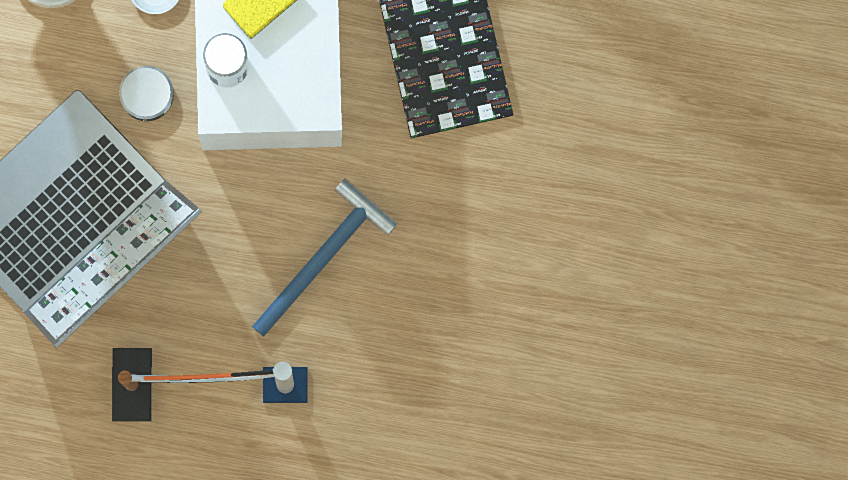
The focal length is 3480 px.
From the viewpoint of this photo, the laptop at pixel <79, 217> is 5.48 m away.
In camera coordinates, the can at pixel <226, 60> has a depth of 5.20 m.
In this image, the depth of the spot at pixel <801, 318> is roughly 5.51 m.
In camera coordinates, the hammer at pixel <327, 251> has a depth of 5.48 m.
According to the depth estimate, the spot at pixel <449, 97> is 5.51 m from the camera.
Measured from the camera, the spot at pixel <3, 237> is 5.48 m away.
